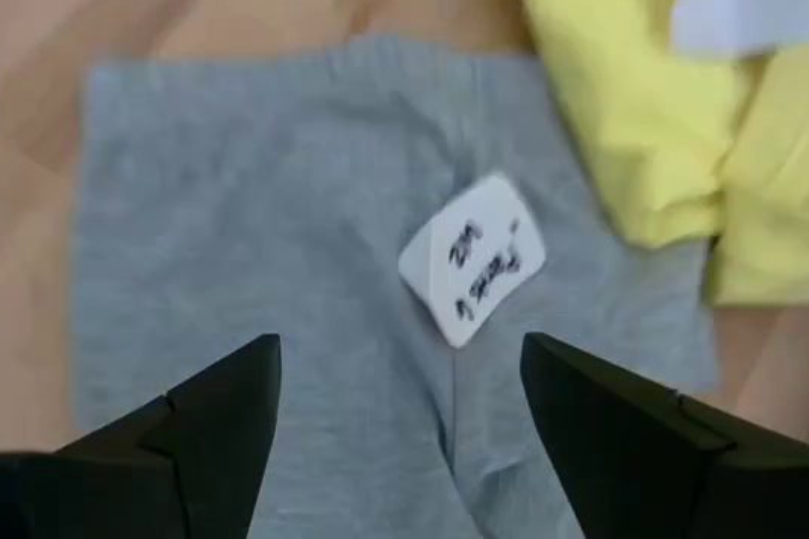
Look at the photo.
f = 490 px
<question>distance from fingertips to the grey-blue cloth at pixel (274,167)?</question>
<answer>2.7 inches</answer>
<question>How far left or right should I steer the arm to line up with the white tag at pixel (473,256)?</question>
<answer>1.0 inches to the right</answer>
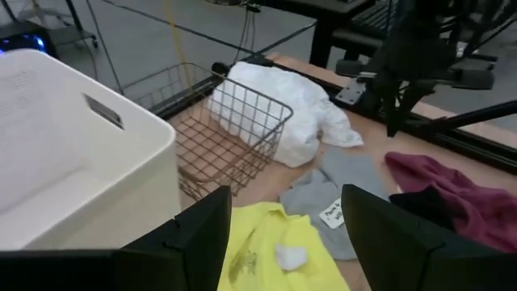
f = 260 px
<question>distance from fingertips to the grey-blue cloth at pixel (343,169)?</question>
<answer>16.7 inches</answer>
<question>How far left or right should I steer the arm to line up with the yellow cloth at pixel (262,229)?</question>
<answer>0.3 inches to the left</answer>
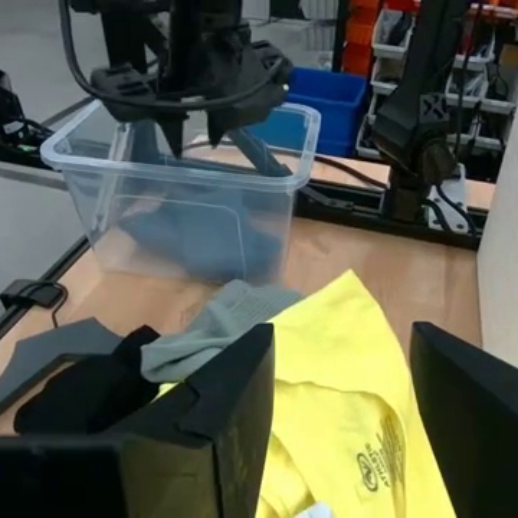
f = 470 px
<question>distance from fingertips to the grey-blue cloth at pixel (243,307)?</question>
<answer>13.3 inches</answer>
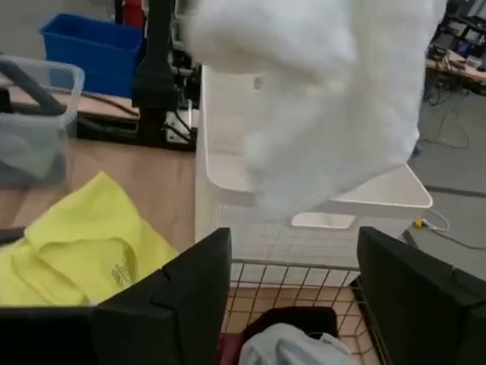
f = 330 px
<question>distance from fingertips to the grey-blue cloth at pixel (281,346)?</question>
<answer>9.6 inches</answer>
